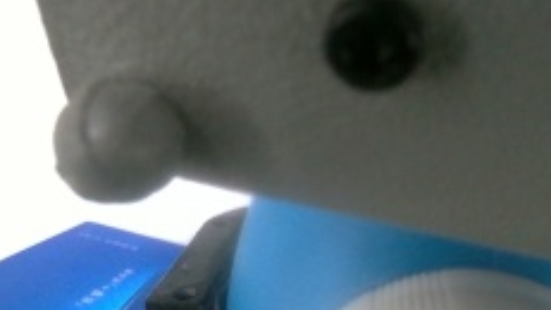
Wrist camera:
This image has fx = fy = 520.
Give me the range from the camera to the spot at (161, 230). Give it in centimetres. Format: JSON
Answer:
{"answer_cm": 42}
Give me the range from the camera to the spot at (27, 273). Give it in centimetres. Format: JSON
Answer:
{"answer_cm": 34}
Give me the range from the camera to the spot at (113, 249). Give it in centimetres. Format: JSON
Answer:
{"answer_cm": 39}
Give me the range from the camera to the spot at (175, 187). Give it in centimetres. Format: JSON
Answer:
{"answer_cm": 41}
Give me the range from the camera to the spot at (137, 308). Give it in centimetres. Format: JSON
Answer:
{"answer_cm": 31}
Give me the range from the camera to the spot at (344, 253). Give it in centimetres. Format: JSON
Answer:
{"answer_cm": 8}
